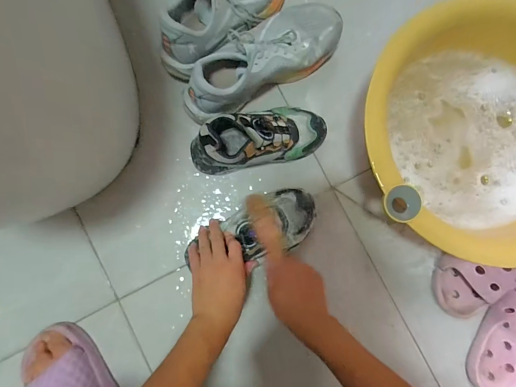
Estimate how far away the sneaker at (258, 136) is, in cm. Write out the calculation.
Edges: (190, 151), (326, 124)
Physical size across the view: about 22.1 cm
Apparent size = sqrt((326 - 190)^2 + (151 - 124)^2) = 139 px
Focal length: about 310 px
Distance from the camera = focal length * physical size / apparent size = 310 * 22.1 / 139 = 49.3 cm
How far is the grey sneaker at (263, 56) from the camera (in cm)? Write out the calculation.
Edges: (184, 106), (340, 15)
Physical size across the view: about 29.3 cm
Apparent size = sqrt((340 - 184)^2 + (106 - 15)^2) = 181 px
Distance from the camera = focal length * physical size / apparent size = 310 * 29.3 / 181 = 50.2 cm
